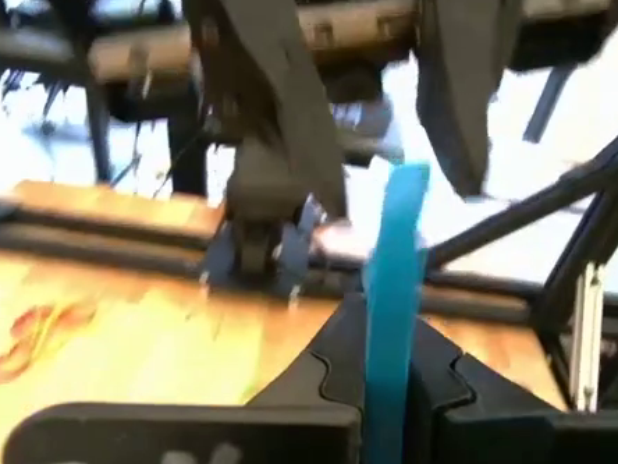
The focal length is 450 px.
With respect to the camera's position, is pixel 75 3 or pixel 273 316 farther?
pixel 273 316

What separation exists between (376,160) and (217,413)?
774mm

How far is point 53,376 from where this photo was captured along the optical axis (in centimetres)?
42.2

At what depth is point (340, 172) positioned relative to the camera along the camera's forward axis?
0.107m

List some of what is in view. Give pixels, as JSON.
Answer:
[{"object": "blue rubber band", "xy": [393, 279]}]

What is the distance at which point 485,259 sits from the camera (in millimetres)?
626

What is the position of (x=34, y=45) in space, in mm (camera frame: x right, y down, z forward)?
(-456, -310, 749)

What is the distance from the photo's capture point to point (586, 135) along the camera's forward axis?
2991 mm

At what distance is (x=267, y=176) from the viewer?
0.460 metres

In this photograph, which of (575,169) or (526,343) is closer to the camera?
(575,169)

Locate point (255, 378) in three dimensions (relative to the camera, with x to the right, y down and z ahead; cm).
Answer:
(-5.3, 14.5, 44.6)

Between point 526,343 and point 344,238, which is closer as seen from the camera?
point 526,343

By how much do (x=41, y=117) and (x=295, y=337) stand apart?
289.7 cm

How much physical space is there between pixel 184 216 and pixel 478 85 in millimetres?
577

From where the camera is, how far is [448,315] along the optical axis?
1.796ft

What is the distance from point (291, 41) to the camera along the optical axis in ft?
0.395

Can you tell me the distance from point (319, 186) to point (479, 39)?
0.059 m

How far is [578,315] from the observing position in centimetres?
48.3
